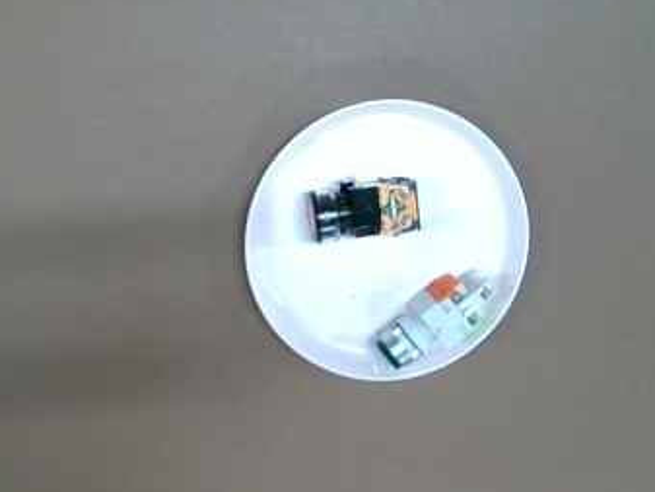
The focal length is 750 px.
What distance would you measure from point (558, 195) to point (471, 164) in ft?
0.217

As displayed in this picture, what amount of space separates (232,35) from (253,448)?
0.925 ft

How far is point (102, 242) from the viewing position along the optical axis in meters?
0.490

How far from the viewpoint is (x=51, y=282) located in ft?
1.607

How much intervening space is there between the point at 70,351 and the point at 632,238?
0.391 m

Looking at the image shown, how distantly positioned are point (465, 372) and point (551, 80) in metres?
0.203

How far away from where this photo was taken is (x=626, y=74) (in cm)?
51.6

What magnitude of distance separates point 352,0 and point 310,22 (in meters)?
0.030

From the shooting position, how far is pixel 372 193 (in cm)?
47.8

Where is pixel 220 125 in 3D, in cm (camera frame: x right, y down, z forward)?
(-7.0, -7.8, 48.8)

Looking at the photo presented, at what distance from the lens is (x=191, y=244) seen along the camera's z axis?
49.9cm

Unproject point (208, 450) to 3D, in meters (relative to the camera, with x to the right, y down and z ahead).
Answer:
(-0.085, 0.145, 0.525)

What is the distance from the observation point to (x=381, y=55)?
1.622 ft

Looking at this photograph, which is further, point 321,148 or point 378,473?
point 378,473

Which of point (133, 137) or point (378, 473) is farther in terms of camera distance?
point (378, 473)

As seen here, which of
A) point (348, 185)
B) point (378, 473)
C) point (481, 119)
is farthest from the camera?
point (378, 473)

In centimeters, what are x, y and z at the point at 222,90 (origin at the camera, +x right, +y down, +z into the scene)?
(-6.8, -10.0, 48.5)

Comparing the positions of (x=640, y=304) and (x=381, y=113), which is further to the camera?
(x=640, y=304)

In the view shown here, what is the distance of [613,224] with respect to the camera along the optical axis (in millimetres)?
534

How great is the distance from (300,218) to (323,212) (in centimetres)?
2.9

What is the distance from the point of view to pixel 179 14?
0.473 m

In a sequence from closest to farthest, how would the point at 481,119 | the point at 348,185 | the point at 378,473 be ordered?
the point at 348,185 → the point at 481,119 → the point at 378,473

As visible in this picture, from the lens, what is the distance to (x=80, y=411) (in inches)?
19.98
